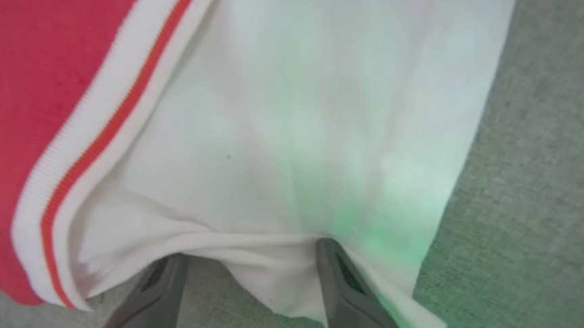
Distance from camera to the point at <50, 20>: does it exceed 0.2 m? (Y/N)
N

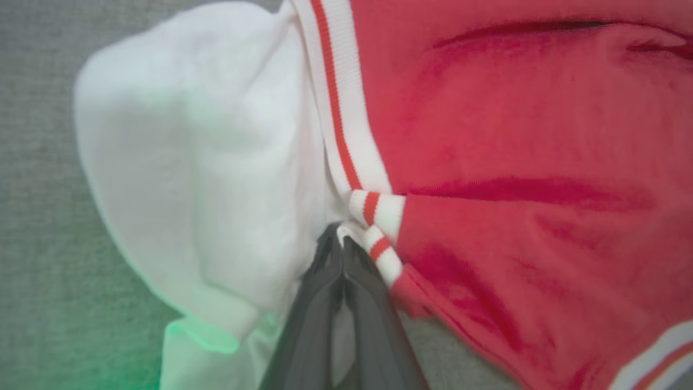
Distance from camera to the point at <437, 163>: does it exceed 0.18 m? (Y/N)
N

